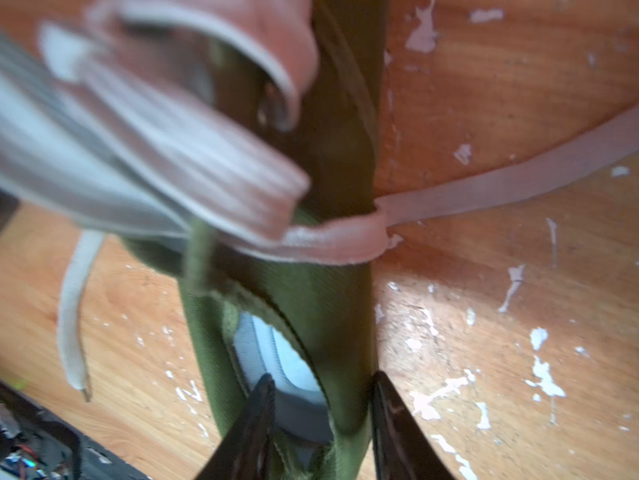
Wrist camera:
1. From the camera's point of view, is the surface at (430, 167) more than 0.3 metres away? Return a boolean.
False
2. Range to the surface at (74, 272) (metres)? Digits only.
0.202
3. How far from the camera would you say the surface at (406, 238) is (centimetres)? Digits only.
12.0
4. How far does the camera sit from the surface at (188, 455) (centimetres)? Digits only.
22.1
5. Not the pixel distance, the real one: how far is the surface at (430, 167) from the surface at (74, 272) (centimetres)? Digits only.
25.0
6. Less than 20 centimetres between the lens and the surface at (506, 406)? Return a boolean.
True
